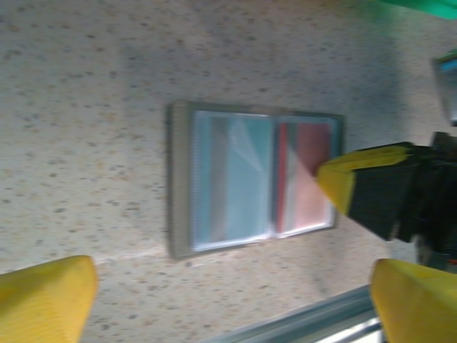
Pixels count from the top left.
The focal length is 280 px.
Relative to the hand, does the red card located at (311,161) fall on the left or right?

right

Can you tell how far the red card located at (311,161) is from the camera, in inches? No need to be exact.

9

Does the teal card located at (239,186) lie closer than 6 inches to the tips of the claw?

Yes

